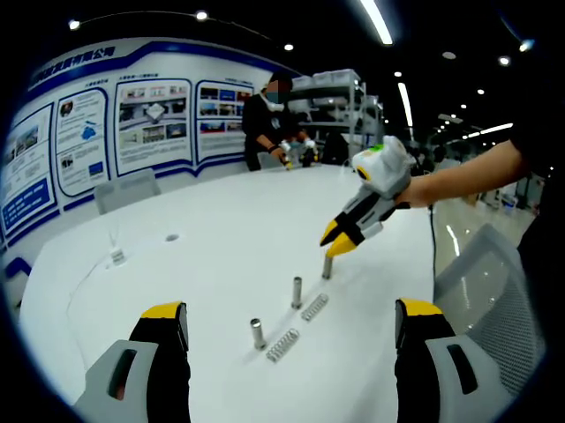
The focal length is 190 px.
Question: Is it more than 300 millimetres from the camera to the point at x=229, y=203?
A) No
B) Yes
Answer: B) Yes

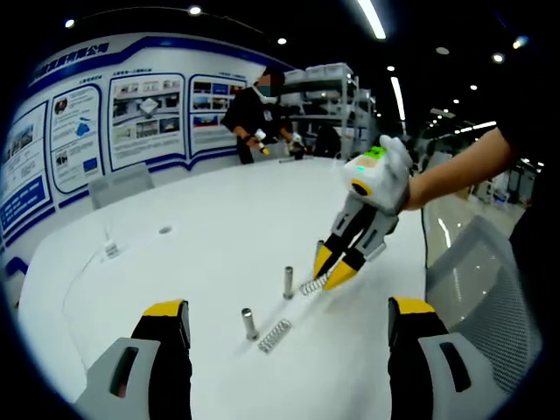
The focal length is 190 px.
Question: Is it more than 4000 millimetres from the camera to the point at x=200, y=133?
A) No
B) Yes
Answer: A) No

